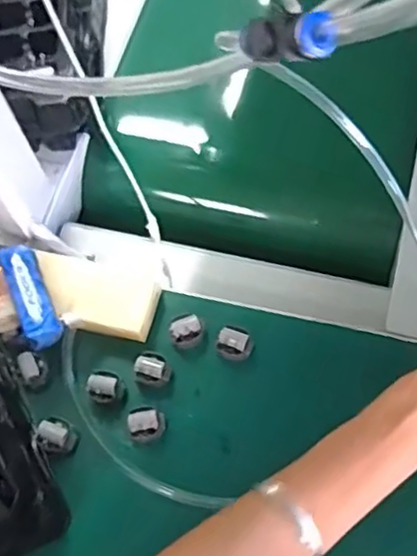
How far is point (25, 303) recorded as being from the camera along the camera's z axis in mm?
490

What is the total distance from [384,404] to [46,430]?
0.801 feet

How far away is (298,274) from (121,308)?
0.163 metres

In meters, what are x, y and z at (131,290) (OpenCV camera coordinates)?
(-0.067, 0.012, 0.577)

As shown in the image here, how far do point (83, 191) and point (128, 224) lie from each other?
0.060 m

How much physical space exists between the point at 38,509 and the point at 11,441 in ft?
0.186

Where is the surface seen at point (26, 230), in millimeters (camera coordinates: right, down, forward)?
(-148, -37, 552)

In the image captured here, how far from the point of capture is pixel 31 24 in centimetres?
60.4

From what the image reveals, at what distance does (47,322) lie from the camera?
0.489 m

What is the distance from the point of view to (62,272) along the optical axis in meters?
0.564

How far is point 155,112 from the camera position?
696mm

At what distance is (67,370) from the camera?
497mm

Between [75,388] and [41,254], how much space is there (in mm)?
132

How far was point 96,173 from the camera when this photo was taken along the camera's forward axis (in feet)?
2.107

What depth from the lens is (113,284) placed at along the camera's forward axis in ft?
1.884

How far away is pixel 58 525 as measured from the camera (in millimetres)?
453

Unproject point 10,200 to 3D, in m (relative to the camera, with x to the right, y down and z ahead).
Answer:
(-0.153, -0.059, 0.526)
